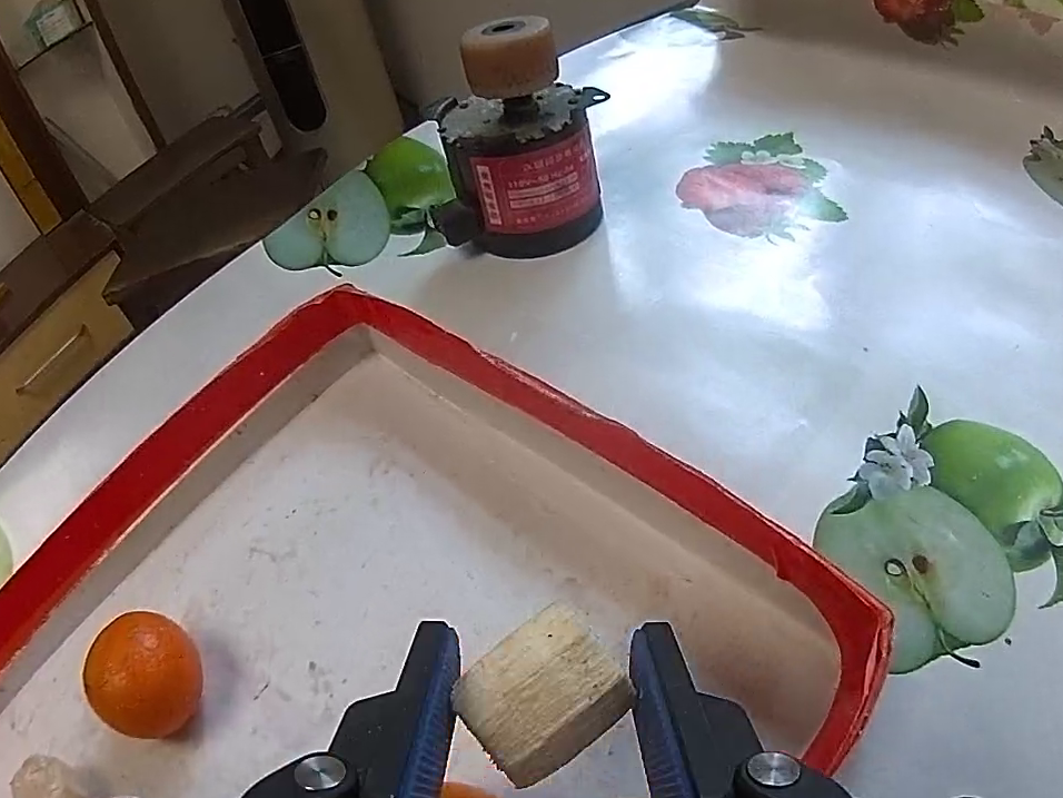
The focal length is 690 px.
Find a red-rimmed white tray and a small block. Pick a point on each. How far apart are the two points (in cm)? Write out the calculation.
Red-rimmed white tray: at (369, 475), depth ~ 20.8 cm
Small block: at (549, 691), depth ~ 10.7 cm
Difference in the image plane ~ 6.4 cm
Depth difference = 20.8 - 10.7 = 10.1 cm
Distance = sqrt(difference in the image plane**2 + depth difference**2) = sqrt(6.4**2 + 10.1**2) = 12.0 cm
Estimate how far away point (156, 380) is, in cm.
24.0
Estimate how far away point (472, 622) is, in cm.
17.3
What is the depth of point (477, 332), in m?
0.24
